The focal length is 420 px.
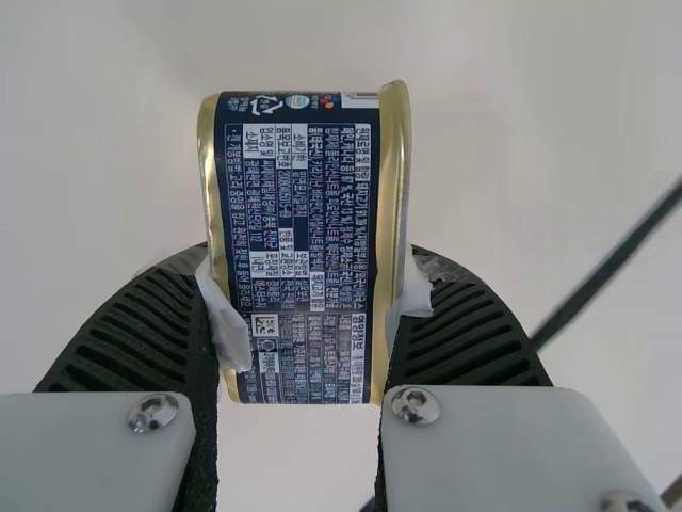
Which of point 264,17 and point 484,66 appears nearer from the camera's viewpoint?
point 264,17

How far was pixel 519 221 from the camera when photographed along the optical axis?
0.262 metres

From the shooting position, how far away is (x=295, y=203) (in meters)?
0.095

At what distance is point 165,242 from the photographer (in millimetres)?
198

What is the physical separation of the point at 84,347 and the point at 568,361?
0.336 m

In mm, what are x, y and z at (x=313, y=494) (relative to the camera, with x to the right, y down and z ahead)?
(-19, 159, 276)

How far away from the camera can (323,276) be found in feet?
0.330

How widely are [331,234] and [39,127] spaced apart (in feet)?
0.483

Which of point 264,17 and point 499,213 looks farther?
point 499,213

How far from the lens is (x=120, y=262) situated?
19.4cm

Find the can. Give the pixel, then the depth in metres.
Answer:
[298,245], 0.098 metres

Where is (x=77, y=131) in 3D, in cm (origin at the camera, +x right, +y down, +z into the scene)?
(-11.0, -5.2, 17.2)

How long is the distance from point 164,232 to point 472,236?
173 millimetres

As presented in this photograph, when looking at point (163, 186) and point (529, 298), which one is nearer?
point (163, 186)

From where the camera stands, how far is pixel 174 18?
171mm

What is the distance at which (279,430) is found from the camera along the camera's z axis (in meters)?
0.251

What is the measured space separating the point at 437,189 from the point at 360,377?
151mm

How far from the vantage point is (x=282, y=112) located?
9.0 cm
